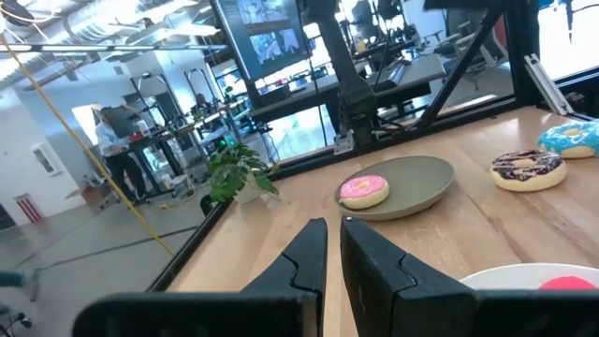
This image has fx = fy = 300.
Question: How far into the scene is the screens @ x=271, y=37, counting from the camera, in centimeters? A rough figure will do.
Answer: 137 centimeters

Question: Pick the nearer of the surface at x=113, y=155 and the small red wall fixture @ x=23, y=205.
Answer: the surface at x=113, y=155

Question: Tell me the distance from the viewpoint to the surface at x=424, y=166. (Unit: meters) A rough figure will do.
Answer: 0.53 meters

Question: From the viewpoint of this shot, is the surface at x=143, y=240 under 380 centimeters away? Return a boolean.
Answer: true

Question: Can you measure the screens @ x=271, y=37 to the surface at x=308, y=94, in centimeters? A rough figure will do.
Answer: 34 centimeters

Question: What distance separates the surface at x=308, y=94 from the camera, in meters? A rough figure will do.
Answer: 1.27 meters

